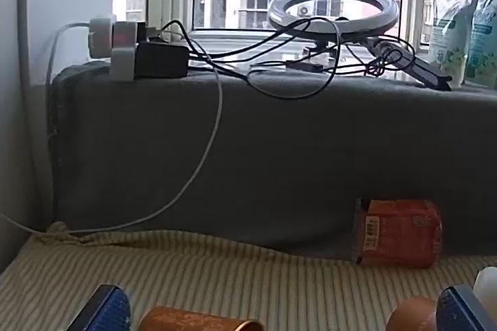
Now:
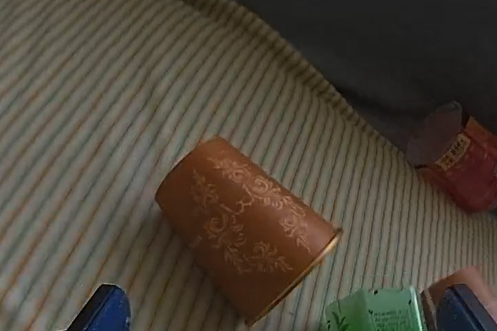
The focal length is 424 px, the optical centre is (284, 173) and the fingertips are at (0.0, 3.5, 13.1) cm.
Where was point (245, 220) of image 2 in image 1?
out of view
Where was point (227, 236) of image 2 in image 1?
out of view
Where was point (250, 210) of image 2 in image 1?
out of view
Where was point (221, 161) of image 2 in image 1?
[162, 316]
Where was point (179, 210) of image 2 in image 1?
out of view
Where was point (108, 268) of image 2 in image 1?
out of view
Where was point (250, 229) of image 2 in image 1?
out of view
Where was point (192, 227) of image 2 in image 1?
out of view
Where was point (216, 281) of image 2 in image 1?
out of view
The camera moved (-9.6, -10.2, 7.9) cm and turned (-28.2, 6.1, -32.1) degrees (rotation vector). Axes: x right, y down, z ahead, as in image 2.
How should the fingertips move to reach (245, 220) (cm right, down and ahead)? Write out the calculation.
In image 1: out of view, so can't triangulate
Depth ≈ 19.9 cm
Right of the camera = (x - centre x) · depth / focal length = (245 - 284) · 19.9 / 424 = -1.8 cm
Down from the camera = (y - centre y) · depth / focal length = (220 - 173) · 19.9 / 424 = 2.2 cm
From the fingertips = (right, down, depth) - fingertips = (-1.8, 2.2, 19.9) - (0.0, 3.5, 13.1) = (-1.8, -1.3, 6.8) cm
Between the fingers? no
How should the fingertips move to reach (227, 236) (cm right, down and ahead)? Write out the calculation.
In image 1: out of view, so can't triangulate
Depth ≈ 19.9 cm
Right of the camera = (x - centre x) · depth / focal length = (227 - 284) · 19.9 / 424 = -2.7 cm
Down from the camera = (y - centre y) · depth / focal length = (236 - 173) · 19.9 / 424 = 3.0 cm
From the fingertips = (right, down, depth) - fingertips = (-2.7, 3.0, 19.9) - (0.0, 3.5, 13.1) = (-2.7, -0.5, 6.8) cm
Between the fingers? no
